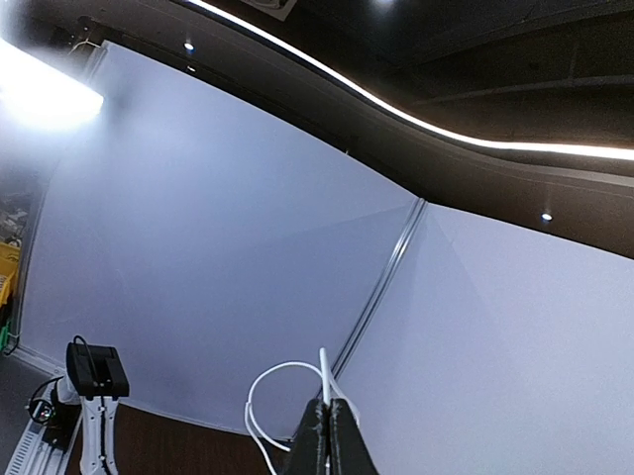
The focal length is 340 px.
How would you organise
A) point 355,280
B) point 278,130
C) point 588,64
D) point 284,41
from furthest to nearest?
point 284,41
point 588,64
point 355,280
point 278,130

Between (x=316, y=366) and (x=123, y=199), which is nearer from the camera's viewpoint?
(x=123, y=199)

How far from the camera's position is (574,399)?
42.1 centimetres

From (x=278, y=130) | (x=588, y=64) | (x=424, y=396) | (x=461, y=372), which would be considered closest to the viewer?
(x=461, y=372)

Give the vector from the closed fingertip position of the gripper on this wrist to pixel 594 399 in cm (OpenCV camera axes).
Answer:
(45.8, 22.2, 29.5)

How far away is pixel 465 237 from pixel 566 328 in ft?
1.250

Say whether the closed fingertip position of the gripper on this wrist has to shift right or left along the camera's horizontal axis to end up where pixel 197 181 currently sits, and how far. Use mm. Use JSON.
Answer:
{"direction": "left", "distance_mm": 313}

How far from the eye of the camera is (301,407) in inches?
42.25

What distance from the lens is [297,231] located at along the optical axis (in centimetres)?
92.3

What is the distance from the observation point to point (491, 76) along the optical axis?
2319 millimetres

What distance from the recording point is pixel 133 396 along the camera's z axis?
845 mm

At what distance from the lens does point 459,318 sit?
2.442 ft

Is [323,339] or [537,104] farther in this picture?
[537,104]

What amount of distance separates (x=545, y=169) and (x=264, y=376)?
8.679 ft

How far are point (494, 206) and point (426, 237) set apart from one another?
2.514m

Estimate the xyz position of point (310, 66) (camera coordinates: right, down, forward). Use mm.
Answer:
(-94, -1405, 2567)

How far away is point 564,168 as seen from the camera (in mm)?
2178

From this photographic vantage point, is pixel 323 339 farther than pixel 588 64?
No

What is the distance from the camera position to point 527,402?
500 millimetres

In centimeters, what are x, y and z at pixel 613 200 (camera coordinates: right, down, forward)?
(226.8, -27.1, 191.5)

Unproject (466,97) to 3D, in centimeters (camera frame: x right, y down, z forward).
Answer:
(130.1, -124.3, 267.0)

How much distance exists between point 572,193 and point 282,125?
260.3 cm

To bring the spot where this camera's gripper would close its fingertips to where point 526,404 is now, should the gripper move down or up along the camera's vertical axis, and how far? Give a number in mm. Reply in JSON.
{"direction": "down", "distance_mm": 266}

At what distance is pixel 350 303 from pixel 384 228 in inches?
10.14

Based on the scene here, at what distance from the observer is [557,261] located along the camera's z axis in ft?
1.847

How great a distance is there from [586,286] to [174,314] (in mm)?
978

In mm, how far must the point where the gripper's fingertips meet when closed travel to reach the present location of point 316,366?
1030
